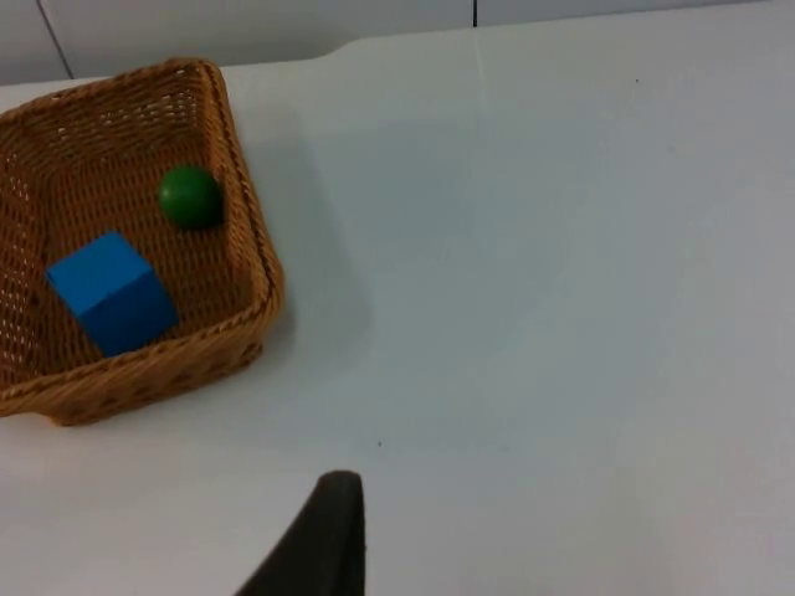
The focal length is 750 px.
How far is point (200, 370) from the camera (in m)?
0.45
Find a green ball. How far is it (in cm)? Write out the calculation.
Location: (191, 201)
Edges: (159, 198), (221, 198)
Apparent size = 221 - 159 = 62 px
Real size: about 4.2 cm
Depth = focal length * real size / apparent size = 750 * 4.2 / 62 = 50.8 cm
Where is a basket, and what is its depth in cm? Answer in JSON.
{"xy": [87, 152], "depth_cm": 60.4}
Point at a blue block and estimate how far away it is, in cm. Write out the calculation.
Location: (108, 286)
Edges: (78, 318), (152, 269)
Apparent size = sqrt((152 - 78)^2 + (318 - 269)^2) = 89 px
Real size: about 4.9 cm
Depth = focal length * real size / apparent size = 750 * 4.9 / 89 = 41.3 cm
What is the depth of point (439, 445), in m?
0.43
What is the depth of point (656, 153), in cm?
58.2
